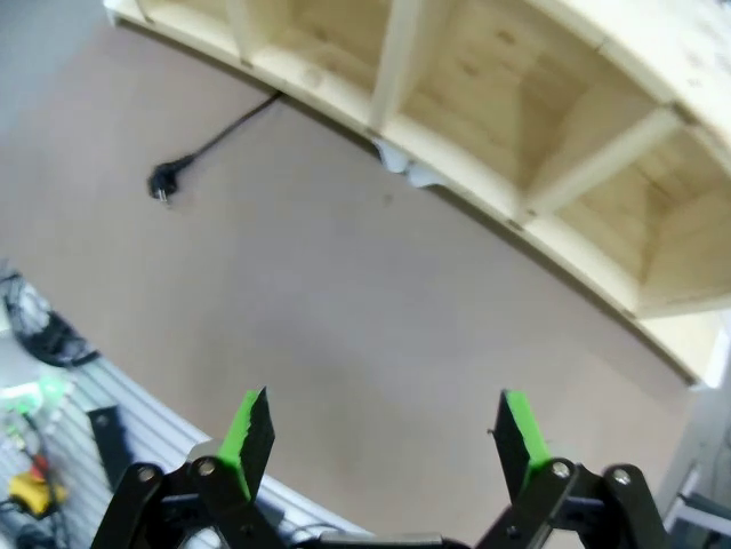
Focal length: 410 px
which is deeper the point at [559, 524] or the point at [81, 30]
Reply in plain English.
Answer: It would be the point at [81, 30].
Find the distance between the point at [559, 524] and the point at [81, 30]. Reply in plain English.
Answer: The distance is about 85 centimeters.
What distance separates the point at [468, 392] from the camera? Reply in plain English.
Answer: The depth is 47 centimeters.
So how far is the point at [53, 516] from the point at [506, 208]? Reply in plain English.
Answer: Straight line: 89 centimeters.
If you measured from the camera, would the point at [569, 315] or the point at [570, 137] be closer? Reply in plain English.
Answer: The point at [570, 137] is nearer.
